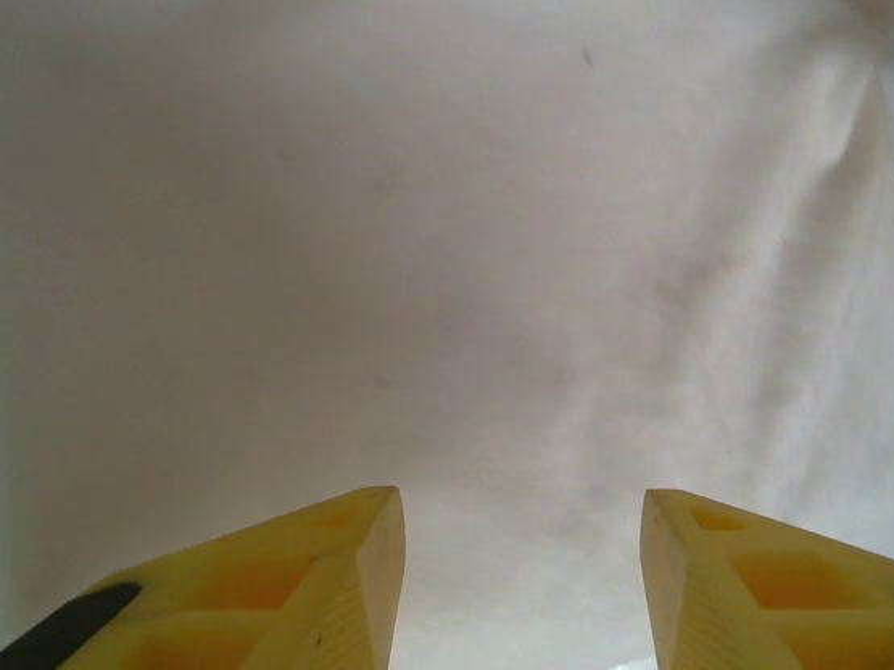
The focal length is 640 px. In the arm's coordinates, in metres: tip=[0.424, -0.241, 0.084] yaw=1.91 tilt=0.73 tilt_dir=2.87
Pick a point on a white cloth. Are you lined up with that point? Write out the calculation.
White cloth: at (488, 203)
Spot straight below the gripper: (388, 457)
Error right in the image ~ 0.025 m
Error up in the image ~ 0.065 m
Image right, in the arm's axes = (cos(yaw), sin(yaw)) = (cos(1.91), sin(1.91)) = (-0.333, 0.943)
Image up, in the arm's axes = (-sin(yaw), cos(yaw)) = (-0.943, -0.333)
Move = error right * image right + error up * image up = 0.025 * (-0.333, 0.943) + 0.065 * (-0.943, -0.333) = (-0.070, 0.002) m
Target = tip + move = (0.424, -0.241) + (-0.070, 0.002) = (0.354, -0.239) m
Distance to move = sqrt((-0.070)**2 + 0.002**2) = 0.070 m
Lined up (within 0.02 m)? 0.070 >= 0.02, so no
